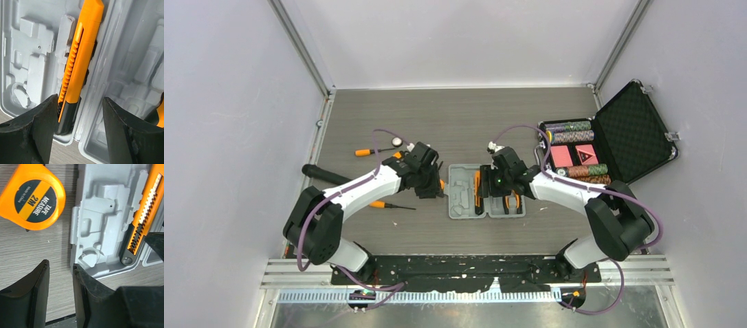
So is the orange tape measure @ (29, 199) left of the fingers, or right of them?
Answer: Left
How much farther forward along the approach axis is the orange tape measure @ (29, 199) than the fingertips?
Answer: ~4.0cm
